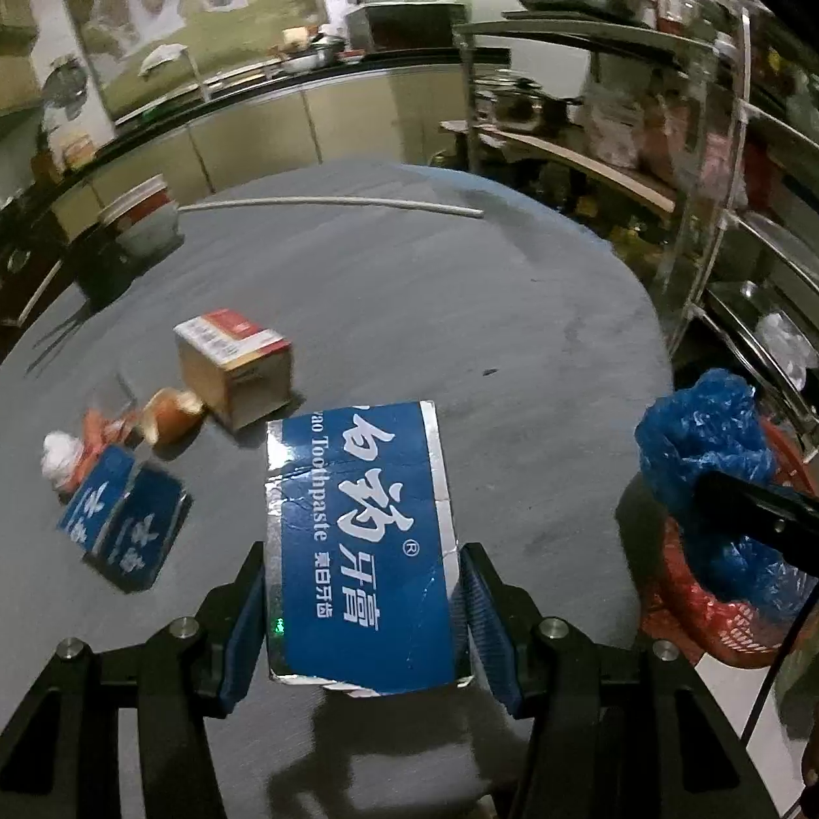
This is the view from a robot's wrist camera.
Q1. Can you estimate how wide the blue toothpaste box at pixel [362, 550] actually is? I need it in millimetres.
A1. 52 mm or so.

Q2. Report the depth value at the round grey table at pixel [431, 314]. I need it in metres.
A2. About 0.295 m from the camera.

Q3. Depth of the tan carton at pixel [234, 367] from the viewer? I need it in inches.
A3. Roughly 8.6 in.

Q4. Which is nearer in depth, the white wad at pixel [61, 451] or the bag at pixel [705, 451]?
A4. That's the bag.

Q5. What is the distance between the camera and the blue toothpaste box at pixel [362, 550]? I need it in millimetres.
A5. Approximately 104 mm.

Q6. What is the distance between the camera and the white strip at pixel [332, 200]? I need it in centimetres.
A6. It's about 45.7 cm away.

